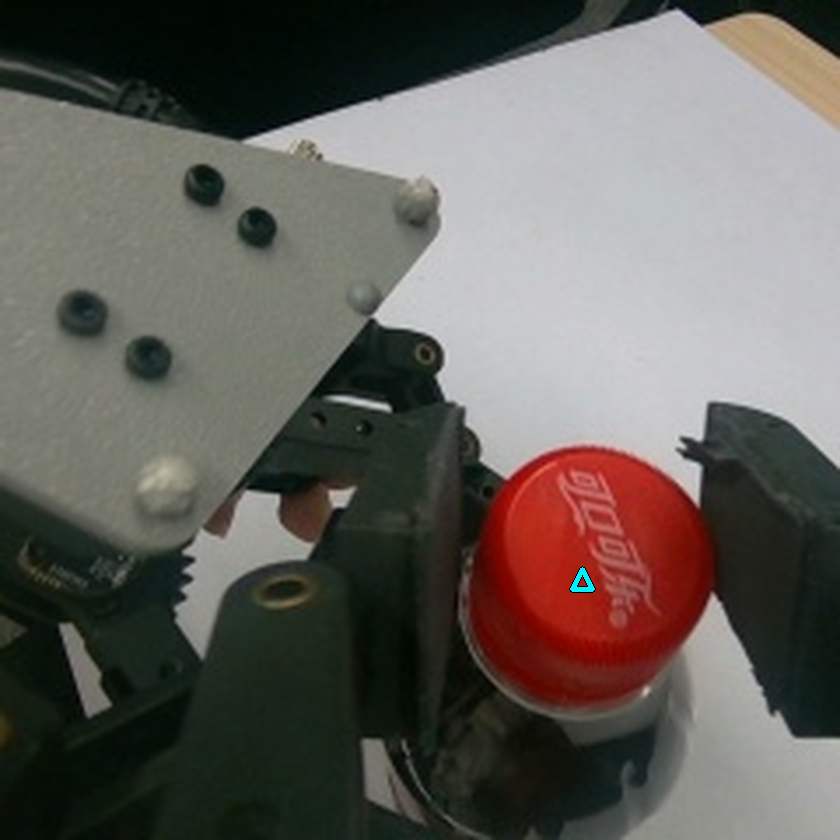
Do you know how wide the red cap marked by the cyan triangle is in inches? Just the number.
1.3
